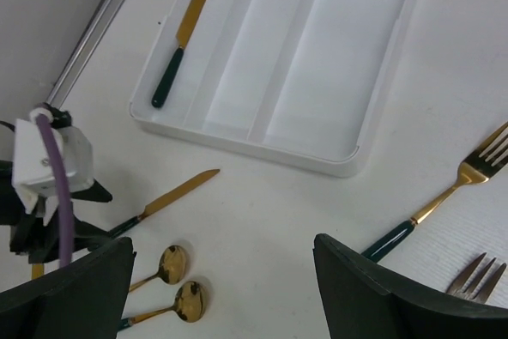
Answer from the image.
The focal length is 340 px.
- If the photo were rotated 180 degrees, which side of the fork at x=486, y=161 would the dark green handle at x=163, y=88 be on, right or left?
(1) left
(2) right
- 2
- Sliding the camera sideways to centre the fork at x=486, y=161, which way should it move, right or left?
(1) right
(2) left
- 1
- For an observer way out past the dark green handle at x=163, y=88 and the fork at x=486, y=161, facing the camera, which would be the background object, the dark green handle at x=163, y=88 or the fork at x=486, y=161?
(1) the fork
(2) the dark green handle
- 1
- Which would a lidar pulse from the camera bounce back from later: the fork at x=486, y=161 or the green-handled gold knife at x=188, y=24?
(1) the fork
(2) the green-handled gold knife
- 2
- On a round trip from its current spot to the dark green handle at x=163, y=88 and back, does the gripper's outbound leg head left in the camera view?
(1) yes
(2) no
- 1
